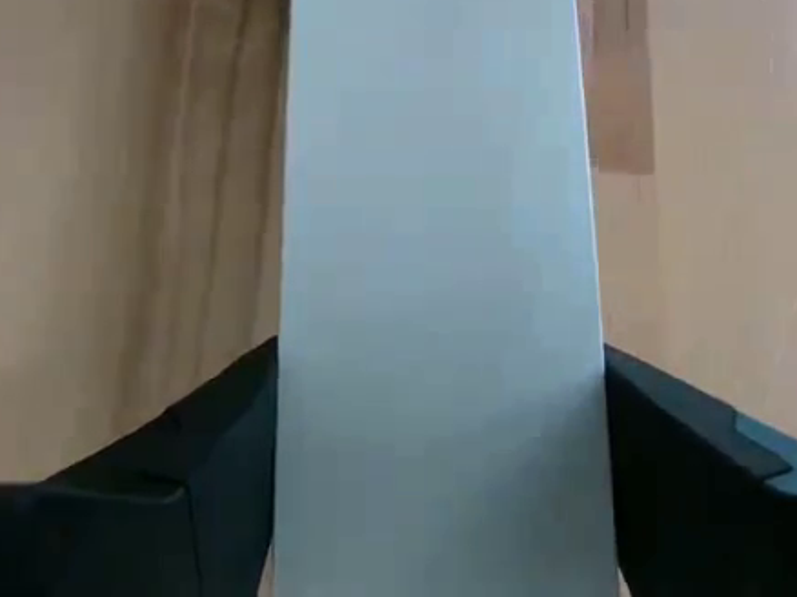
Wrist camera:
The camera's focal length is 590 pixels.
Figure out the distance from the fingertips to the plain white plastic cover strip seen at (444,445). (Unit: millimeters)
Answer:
27 millimeters.
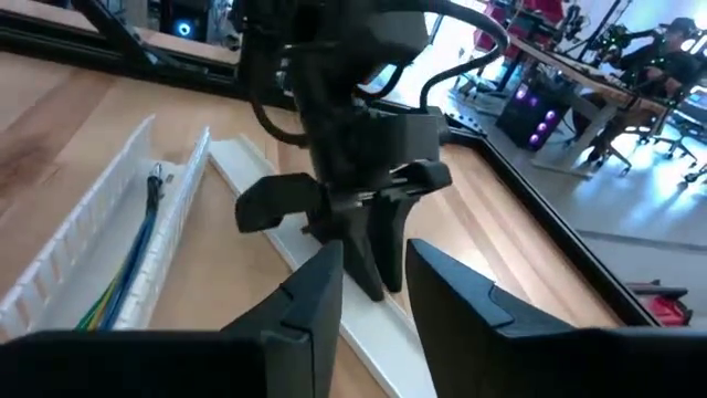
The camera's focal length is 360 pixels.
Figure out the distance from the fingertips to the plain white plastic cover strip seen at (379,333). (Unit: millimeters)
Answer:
163 millimeters.
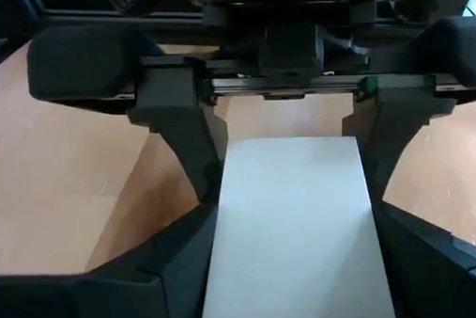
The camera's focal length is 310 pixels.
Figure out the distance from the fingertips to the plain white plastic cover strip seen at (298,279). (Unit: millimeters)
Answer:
28 millimeters.
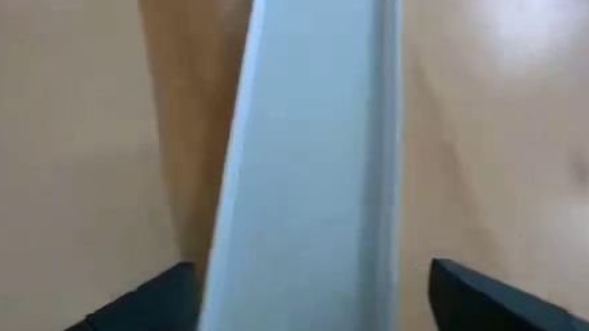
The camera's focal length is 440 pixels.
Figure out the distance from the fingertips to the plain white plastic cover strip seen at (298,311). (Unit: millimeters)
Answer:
18 millimeters.
